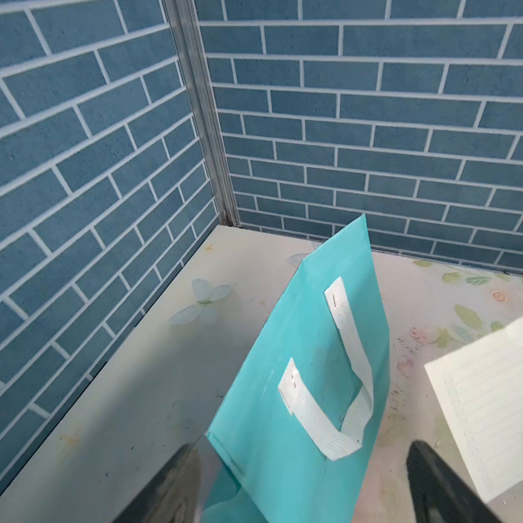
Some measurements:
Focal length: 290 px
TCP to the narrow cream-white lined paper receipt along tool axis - 6.2 cm
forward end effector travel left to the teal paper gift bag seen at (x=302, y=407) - 8.8 cm
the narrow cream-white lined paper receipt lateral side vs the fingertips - right
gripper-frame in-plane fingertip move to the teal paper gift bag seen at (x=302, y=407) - 0.1 cm to the left, 8.4 cm down
